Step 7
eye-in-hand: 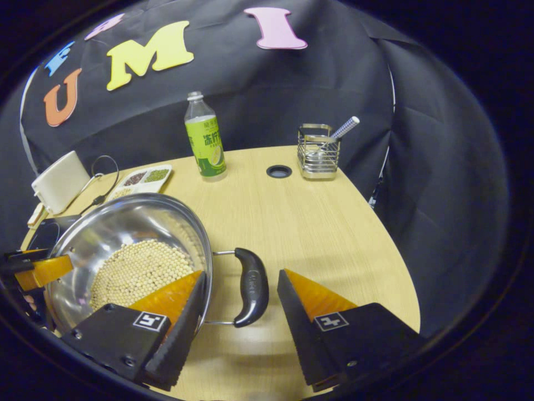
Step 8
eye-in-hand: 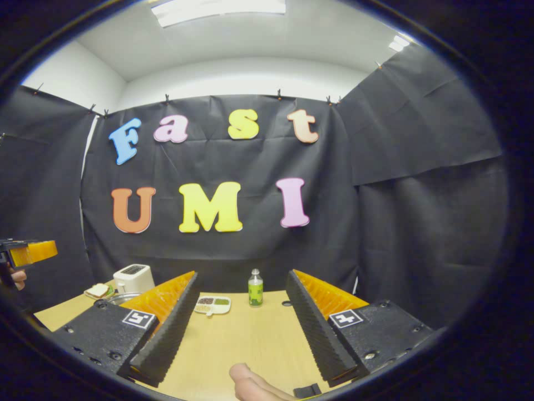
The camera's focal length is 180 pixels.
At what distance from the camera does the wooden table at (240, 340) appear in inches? 16.4 inches
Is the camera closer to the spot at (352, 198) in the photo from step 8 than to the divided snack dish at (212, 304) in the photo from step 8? No
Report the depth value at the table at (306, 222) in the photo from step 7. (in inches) 10.6 inches
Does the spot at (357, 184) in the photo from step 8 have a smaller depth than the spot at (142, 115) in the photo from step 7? No
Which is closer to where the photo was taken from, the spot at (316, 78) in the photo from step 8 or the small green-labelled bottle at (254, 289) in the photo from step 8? The small green-labelled bottle at (254, 289) in the photo from step 8
